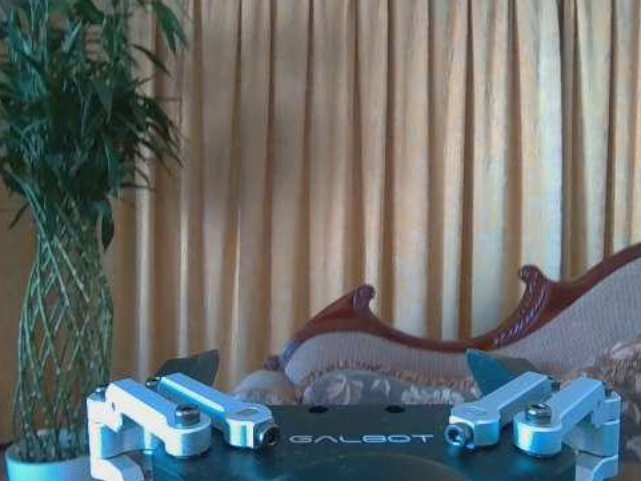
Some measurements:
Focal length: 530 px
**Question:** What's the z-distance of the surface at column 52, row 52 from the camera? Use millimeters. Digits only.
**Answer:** 1642

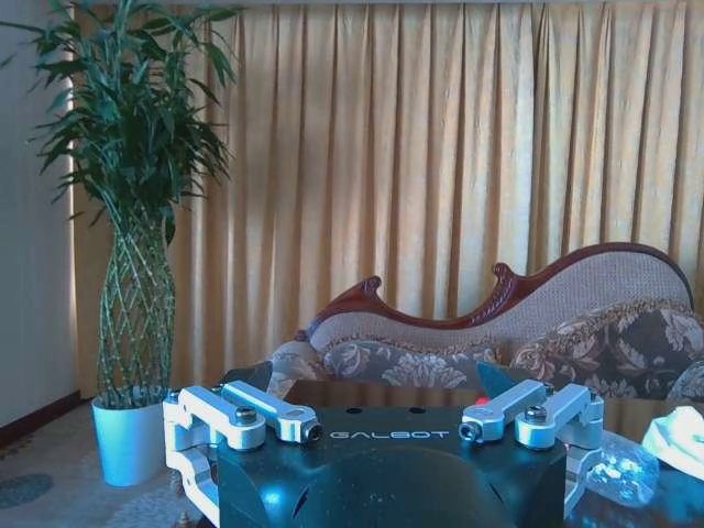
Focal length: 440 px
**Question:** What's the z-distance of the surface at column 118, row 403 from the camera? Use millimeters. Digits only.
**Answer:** 1845

